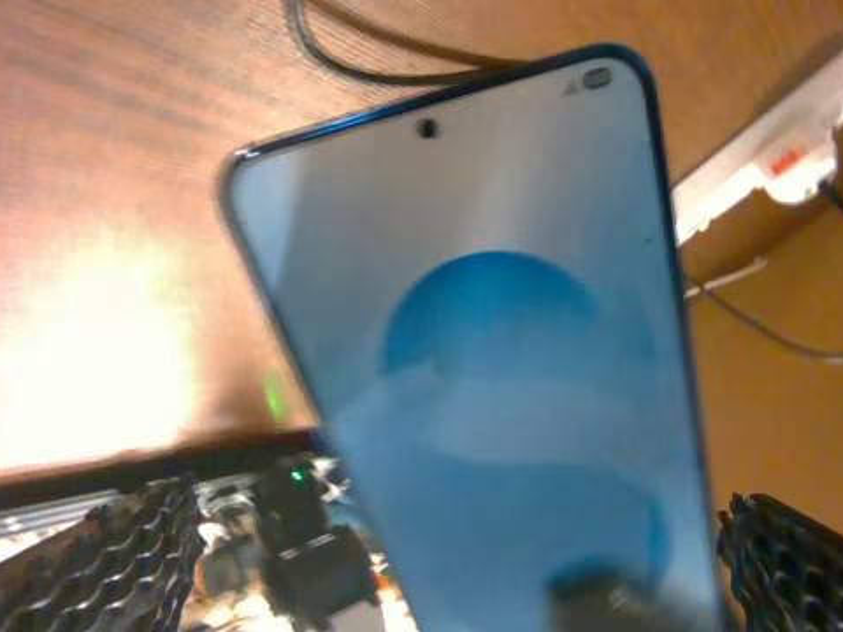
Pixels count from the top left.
Against the phone, is the white adapter farther from or nearer to the camera? Reply farther or closer.
farther
Which direction in the image should the white adapter move to be in line with the gripper? Say right or left.
left
The white adapter stays put; if you carried the phone there, would you move it right or left across the image?
right
